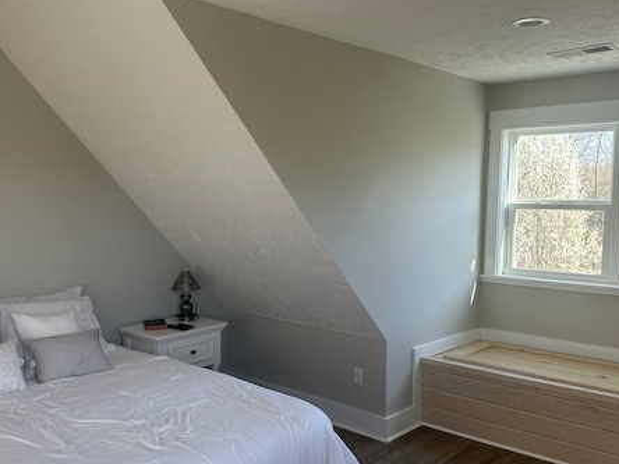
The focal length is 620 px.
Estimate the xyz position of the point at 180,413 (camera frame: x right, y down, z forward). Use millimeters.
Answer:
(-536, 753, 2517)

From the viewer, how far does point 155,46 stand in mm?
2646

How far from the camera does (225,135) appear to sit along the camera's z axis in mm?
2924

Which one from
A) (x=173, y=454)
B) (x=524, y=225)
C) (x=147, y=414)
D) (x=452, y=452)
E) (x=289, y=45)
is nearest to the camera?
(x=173, y=454)

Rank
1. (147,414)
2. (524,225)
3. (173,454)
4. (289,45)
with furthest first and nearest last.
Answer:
(524,225), (289,45), (147,414), (173,454)

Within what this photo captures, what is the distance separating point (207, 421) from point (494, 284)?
9.33 feet

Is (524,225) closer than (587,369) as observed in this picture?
No

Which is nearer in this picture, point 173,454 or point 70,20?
point 173,454

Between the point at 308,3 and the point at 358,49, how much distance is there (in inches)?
31.4

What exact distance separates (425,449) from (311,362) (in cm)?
93

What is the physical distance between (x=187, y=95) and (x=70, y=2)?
0.62m

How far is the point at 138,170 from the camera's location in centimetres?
363

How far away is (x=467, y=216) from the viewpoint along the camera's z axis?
177 inches

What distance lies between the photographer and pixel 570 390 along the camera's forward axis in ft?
11.4

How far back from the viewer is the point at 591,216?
4266 millimetres

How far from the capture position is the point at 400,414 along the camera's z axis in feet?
12.8

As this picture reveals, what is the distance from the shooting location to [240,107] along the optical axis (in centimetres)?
277

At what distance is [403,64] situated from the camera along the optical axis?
3.67 m

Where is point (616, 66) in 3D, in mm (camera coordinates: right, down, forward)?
(1875, -1012, 3912)

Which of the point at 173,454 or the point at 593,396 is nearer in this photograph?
the point at 173,454

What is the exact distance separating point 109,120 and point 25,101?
0.56 metres

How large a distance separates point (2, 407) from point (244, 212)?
1535 mm

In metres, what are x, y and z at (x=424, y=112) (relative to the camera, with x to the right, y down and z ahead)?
(0.71, -0.74, 3.89)
